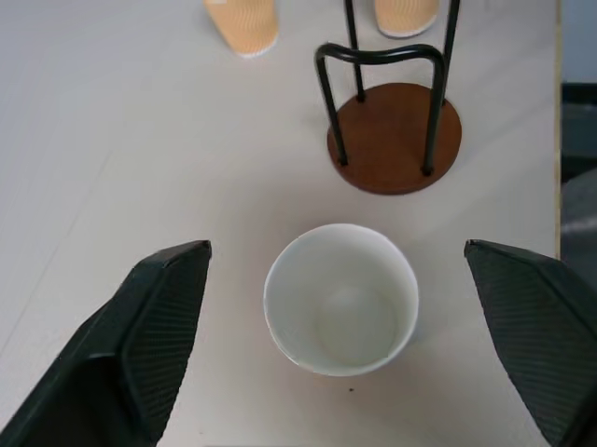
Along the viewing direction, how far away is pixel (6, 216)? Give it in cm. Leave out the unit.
37.3

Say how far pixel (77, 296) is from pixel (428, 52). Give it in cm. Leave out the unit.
32.3

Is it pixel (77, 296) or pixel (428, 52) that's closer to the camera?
pixel (428, 52)

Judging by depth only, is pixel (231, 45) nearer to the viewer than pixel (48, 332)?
nope

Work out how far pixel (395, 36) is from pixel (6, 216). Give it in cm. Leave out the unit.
42.5

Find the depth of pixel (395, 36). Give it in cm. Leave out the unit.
33.5

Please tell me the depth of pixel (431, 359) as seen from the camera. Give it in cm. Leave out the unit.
22.5

